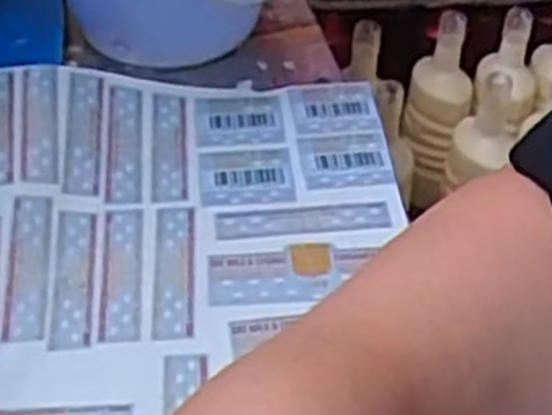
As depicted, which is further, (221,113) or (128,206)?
(221,113)

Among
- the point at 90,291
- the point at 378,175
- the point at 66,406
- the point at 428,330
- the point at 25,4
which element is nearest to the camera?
the point at 428,330

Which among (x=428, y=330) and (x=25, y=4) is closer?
(x=428, y=330)

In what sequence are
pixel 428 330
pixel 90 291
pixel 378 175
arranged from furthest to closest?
pixel 378 175
pixel 90 291
pixel 428 330

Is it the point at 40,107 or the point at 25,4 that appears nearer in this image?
the point at 40,107

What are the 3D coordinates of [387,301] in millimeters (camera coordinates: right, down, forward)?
(29, 24, 262)

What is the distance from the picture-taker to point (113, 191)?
50.1cm

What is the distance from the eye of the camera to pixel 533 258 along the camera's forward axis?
0.291 meters

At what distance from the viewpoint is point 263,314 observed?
0.442 metres

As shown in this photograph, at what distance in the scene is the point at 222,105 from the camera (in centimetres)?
55.8

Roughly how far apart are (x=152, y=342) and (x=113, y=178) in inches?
4.20

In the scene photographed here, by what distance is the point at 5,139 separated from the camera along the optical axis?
502 millimetres

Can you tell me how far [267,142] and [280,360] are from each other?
31.5cm

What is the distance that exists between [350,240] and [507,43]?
822 mm

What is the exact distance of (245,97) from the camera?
0.563 m

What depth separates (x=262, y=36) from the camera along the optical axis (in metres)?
0.610

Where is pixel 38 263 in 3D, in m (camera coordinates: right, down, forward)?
(-0.108, 0.026, 0.466)

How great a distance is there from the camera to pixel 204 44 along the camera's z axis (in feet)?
1.878

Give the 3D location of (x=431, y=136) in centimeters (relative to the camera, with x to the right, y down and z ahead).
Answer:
(19.4, -8.8, 125.7)

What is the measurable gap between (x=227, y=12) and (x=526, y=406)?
12.82 inches

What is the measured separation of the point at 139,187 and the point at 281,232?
77 mm

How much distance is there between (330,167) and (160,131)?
0.093m

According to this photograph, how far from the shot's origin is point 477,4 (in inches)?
52.94
